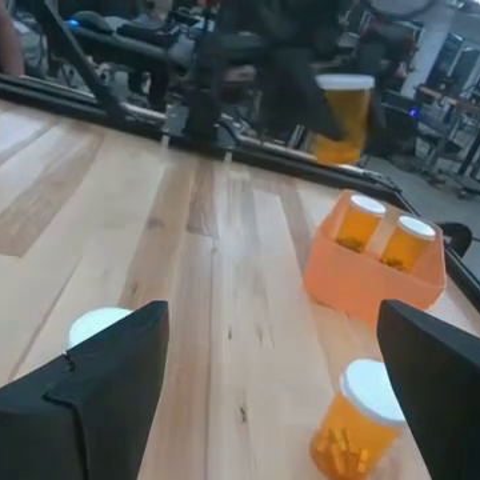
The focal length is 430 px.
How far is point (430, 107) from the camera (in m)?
4.301
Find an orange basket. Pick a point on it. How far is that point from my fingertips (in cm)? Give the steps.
Where the fingertips would meet: pixel (274, 315), depth ≈ 10.9 cm
Orange basket: pixel (372, 279), depth ≈ 40.9 cm
Forward = object depth - fingertip depth = 40.9 - 10.9 = 30.0 cm
Right of the fingertips ≈ 12.2 cm
Down from the fingertips ≈ 1.7 cm
Total distance = √(forward² + right² + down²) = √(30.0² + 12.2² + 1.7²) = 32.4 cm
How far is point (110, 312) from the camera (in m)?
0.248
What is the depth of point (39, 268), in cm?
36.1
